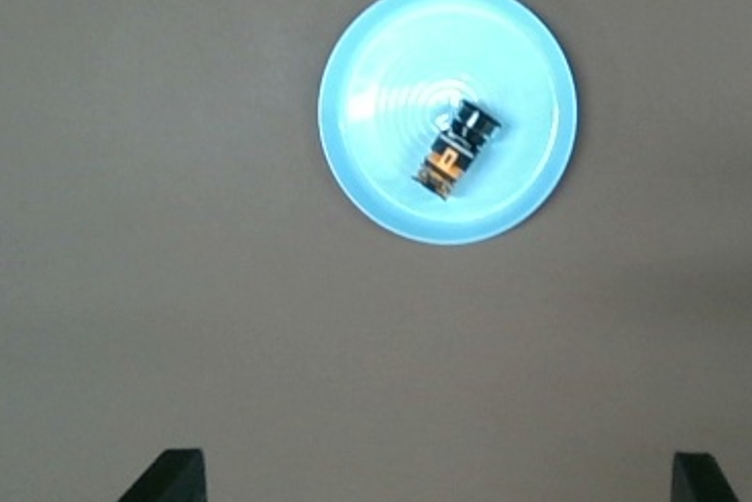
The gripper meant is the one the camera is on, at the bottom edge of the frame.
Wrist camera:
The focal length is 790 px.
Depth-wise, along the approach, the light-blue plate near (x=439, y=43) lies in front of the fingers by 41.8 centimeters.
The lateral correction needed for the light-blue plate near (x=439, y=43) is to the left.
